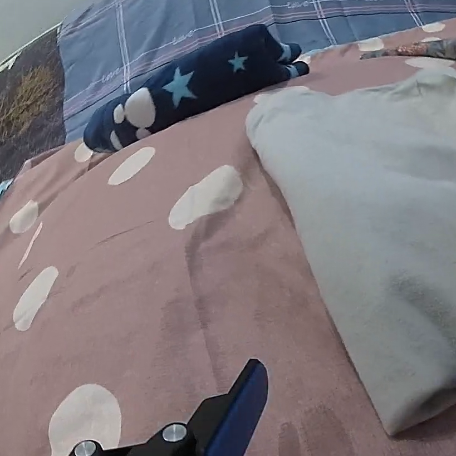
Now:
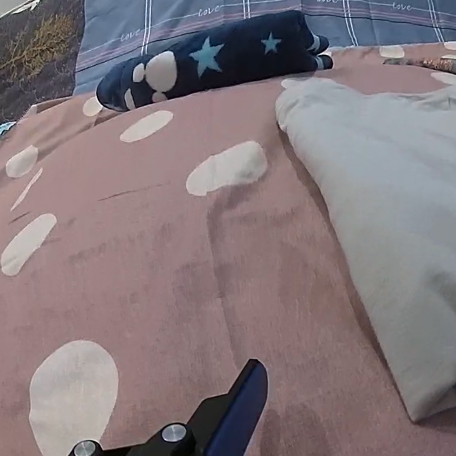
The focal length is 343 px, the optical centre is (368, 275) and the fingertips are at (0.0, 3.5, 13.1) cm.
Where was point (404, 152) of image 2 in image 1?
[373, 148]
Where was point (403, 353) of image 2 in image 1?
[374, 366]
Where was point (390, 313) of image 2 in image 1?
[354, 326]
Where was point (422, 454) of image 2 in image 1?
out of view
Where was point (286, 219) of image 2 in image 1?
[260, 240]
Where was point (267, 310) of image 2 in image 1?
[245, 336]
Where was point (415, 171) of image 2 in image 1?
[385, 166]
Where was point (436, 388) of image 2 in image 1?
[410, 399]
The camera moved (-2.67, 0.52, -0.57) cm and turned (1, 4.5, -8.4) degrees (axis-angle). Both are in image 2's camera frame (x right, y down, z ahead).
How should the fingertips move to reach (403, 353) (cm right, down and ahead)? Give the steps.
Same point in image 1: (374, 366)
Lens distortion: small
With the camera's turn undone = (374, 366) rotated by (-1, -4.5, 8.4) degrees = (333, 371)
Parallax in x = 333 - 403 = -70 px
Pixels from centre = 333 - 368 = -35 px
Depth = (focal length × move right - pixels from centre × move ahead) / parallax = (343 × (-2.67) - (-35) × (-0.57)) / (-70) = (-915.81 - 19.95) / (-70) = -935.76 / (-70) = 13.4 cm
Right of the camera = (x - centre x) × depth / focal length = (403 - 368) × 13.4 / 343 = 1.4 cm
Down from the camera = (y - centre y) × depth / focal length = (353 - 275) × 13.4 / 343 = 3.0 cm
From the fingertips = (right, down, depth) - fingertips = (1.4, 3.0, 13.4) - (0.0, 3.5, 13.1) = (1.4, -0.5, 0.3) cm
Would the fingertips close on that exact spot? yes
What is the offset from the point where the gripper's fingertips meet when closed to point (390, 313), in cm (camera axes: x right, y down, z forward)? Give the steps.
Same point in image 1: (354, 326)
Lens distortion: small
With the camera's turn undone = (354, 326) rotated by (-1, -4.5, 8.4) degrees = (319, 328)
Parallax in x = 319 - 390 = -71 px
Pixels from centre = 319 - 368 = -49 px
Depth = (focal length × move right - pixels from centre × move ahead) / parallax = (343 × (-2.67) - (-49) × (-0.57)) / (-71) = (-915.81 - 27.93) / (-71) = -943.74 / (-71) = 13.3 cm
Right of the camera = (x - centre x) × depth / focal length = (390 - 368) × 13.3 / 343 = 0.9 cm
Down from the camera = (y - centre y) × depth / focal length = (313 - 275) × 13.3 / 343 = 1.5 cm
From the fingertips = (right, down, depth) - fingertips = (0.9, 1.5, 13.3) - (0.0, 3.5, 13.1) = (0.9, -2.0, 0.2) cm
Would the fingertips close on that exact spot? no
